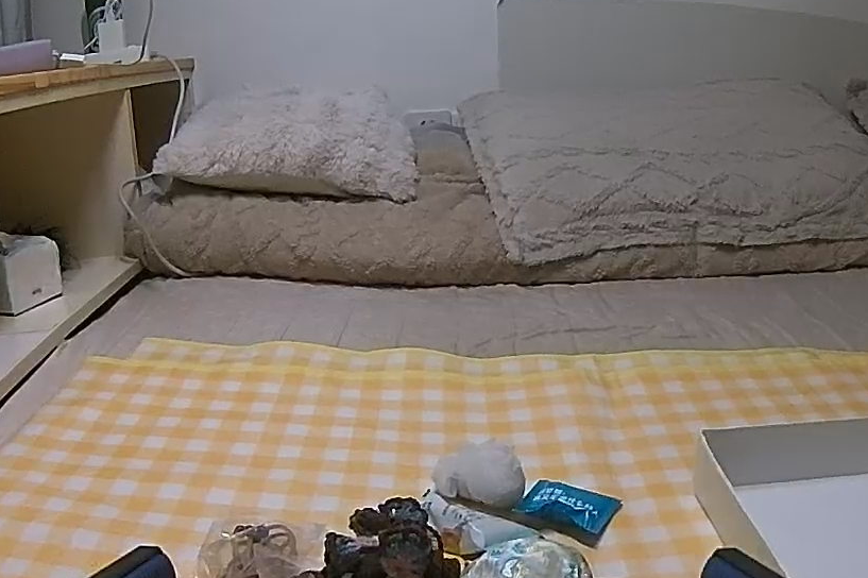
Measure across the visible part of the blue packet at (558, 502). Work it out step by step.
Physical span: about 6.5 cm
Edge pixels: (527, 491), (608, 521)
Span in the image = sqrt((608 - 527)^2 + (521 - 491)^2) = 86 px
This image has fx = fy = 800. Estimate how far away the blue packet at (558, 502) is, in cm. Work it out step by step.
Depth = focal length * physical span / span in the image = 800 * 6.5 / 86 = 60.5 cm
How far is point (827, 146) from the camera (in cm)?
116.4
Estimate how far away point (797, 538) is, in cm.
51.4
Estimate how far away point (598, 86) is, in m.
1.400
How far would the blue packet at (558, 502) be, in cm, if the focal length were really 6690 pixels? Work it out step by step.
Depth = focal length * physical span / span in the image = 6690 * 6.5 / 86 = 505.6 cm
